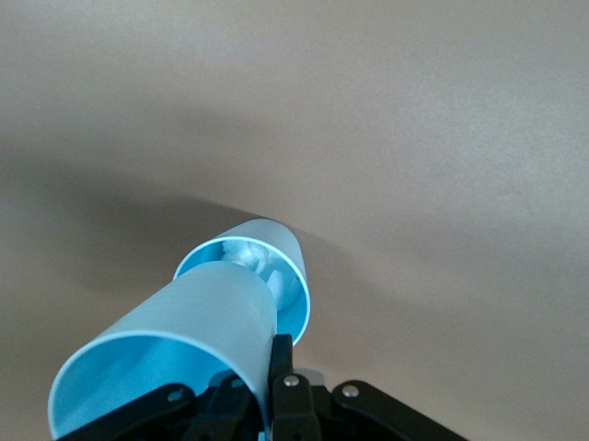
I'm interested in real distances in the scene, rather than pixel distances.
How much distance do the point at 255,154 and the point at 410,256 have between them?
13.5cm

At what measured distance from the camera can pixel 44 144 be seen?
0.264m

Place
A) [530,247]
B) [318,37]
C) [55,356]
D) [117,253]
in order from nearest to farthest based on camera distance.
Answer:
[318,37], [530,247], [117,253], [55,356]

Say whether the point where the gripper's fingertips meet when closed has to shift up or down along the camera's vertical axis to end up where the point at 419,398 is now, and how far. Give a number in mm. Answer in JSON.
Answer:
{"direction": "down", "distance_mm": 86}

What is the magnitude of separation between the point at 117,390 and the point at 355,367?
0.192m

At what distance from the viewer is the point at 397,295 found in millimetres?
270

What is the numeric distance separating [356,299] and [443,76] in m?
0.168

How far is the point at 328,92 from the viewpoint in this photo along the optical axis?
23.8 cm

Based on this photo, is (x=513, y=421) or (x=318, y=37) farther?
(x=513, y=421)

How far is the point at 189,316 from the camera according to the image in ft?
0.396

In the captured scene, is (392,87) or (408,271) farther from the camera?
(408,271)

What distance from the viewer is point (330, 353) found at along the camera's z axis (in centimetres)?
28.7

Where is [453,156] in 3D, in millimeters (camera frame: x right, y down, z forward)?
(107, -45, 242)

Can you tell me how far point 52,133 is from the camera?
0.261m

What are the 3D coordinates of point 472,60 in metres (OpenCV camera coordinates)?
(0.113, -0.104, 0.226)

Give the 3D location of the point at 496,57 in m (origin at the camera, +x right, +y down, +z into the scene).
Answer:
(0.127, -0.105, 0.225)

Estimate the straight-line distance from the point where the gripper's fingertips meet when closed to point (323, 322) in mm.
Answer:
123

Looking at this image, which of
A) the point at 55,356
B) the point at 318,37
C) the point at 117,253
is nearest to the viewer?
the point at 318,37

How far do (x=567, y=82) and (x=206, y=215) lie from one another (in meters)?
0.258

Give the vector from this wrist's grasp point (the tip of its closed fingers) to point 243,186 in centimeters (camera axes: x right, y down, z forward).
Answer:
(-2.8, -8.5, 9.5)

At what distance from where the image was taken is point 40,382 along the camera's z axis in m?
0.319

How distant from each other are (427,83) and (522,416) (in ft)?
0.898

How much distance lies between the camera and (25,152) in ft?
0.874

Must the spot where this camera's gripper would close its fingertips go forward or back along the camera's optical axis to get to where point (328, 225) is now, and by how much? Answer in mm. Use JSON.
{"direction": "forward", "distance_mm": 97}

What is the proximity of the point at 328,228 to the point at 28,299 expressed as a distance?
260 millimetres

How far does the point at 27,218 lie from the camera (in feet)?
0.917

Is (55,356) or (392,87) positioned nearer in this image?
(392,87)
